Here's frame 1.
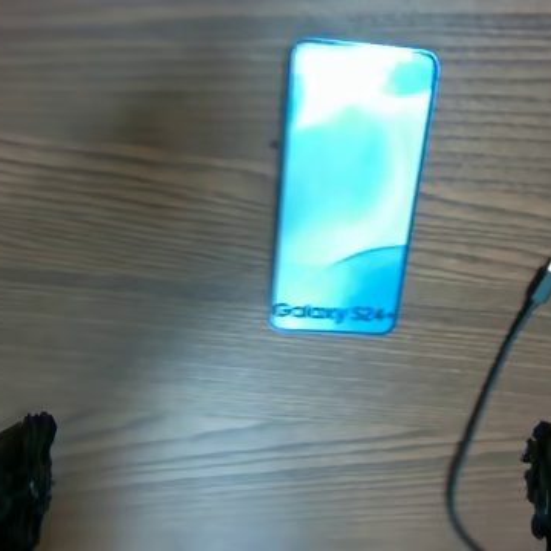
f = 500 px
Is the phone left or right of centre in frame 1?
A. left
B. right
B. right
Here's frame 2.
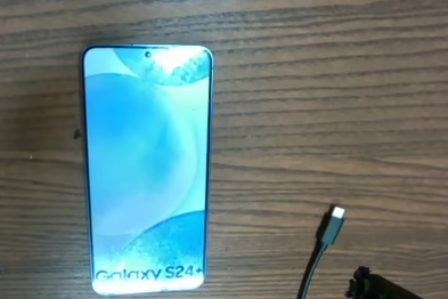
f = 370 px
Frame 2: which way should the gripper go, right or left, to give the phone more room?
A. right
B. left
A. right
